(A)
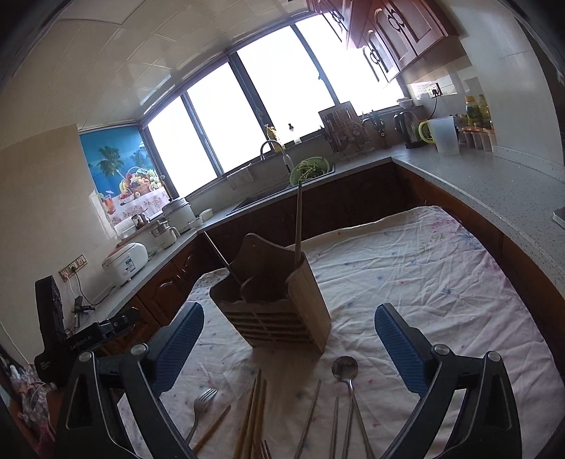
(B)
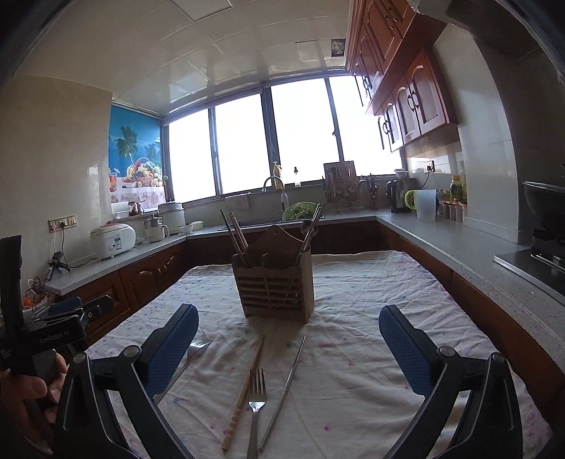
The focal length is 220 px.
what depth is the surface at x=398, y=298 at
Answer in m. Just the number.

0.42

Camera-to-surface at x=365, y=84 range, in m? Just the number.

1.33

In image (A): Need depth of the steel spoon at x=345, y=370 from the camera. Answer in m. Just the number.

0.24

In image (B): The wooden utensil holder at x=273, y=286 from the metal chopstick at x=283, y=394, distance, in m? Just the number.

0.21

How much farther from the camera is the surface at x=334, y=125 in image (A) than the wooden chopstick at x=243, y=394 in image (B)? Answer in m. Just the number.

1.13

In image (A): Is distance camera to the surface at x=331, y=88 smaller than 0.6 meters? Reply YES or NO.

NO

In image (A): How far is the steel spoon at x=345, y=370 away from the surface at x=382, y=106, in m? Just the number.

1.98

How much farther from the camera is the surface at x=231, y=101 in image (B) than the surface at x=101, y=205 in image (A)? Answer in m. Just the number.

0.74

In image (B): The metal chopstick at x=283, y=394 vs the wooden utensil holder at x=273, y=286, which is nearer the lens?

metal chopstick

